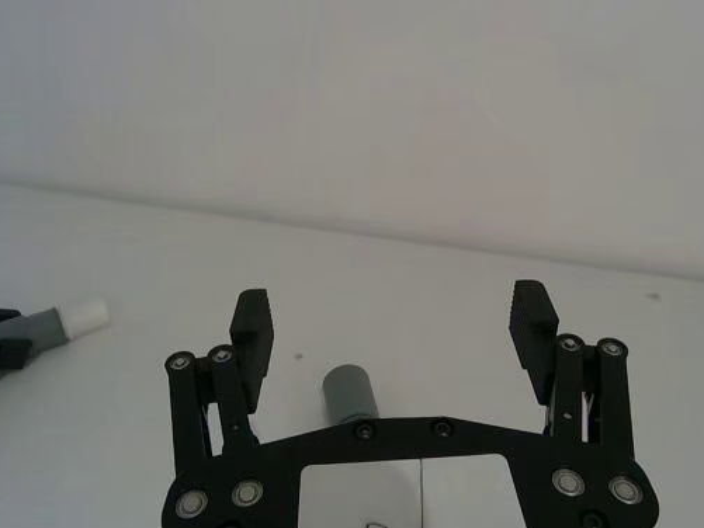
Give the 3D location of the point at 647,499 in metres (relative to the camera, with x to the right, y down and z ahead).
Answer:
(0.055, 0.044, 0.102)

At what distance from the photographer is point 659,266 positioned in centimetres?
43.1

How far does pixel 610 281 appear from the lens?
16.49 inches

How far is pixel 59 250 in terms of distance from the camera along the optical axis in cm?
44.8

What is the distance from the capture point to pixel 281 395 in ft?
1.05

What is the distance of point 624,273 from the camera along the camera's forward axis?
42.9cm

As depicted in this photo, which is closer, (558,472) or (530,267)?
(558,472)

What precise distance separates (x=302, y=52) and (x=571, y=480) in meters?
0.38

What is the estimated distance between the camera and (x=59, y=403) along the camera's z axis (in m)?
0.32

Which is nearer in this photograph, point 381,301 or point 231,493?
point 231,493

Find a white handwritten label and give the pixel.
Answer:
[454, 527]

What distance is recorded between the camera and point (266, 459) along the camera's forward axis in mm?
114

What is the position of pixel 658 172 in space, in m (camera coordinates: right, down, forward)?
(0.225, -0.068, 0.393)

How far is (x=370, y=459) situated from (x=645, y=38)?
355mm

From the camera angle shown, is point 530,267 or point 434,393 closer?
point 434,393

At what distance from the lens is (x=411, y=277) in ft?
1.36

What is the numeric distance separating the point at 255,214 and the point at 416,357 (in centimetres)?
23.1

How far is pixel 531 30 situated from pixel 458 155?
0.10m
